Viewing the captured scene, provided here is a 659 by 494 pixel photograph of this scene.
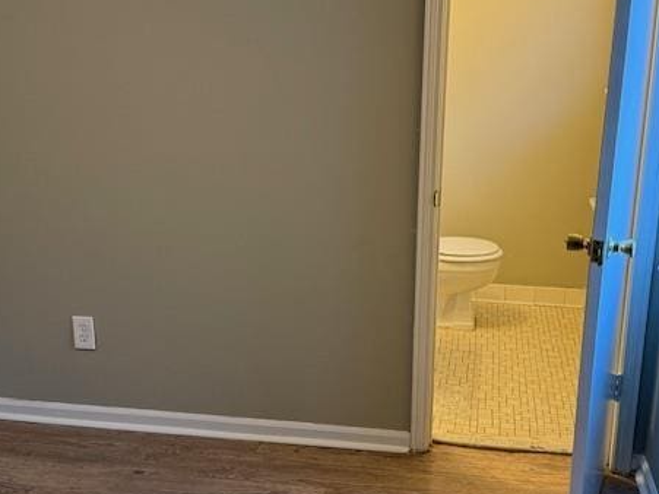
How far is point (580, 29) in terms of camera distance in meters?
3.88

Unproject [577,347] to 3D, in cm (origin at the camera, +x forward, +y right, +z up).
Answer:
(367, 110, -44)

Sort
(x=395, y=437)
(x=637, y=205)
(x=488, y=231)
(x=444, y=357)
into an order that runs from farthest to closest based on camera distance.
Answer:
1. (x=488, y=231)
2. (x=444, y=357)
3. (x=395, y=437)
4. (x=637, y=205)

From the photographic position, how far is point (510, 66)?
399 centimetres

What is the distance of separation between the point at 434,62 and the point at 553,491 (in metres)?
1.33

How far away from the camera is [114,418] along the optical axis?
2.92 meters

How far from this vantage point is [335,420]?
276cm

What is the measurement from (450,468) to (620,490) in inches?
20.3

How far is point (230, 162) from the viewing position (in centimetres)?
262

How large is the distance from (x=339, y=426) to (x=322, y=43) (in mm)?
1233

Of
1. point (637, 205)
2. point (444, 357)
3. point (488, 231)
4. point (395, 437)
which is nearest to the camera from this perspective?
point (637, 205)

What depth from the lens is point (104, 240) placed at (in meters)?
2.77

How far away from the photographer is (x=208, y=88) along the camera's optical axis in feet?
8.46

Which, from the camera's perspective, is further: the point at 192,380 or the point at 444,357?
the point at 444,357

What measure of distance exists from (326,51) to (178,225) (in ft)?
2.40

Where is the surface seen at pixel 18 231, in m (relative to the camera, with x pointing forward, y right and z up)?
(2.82, -1.05, 0.05)

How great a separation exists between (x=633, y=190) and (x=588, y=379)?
58 centimetres

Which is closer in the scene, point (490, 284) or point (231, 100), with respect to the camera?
point (231, 100)

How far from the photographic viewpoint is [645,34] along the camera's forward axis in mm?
2034

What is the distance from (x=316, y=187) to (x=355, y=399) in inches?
28.2

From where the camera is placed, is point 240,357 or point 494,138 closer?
point 240,357

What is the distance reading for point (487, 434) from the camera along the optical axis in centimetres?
283

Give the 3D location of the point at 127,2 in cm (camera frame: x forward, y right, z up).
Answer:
(256, -61, 74)
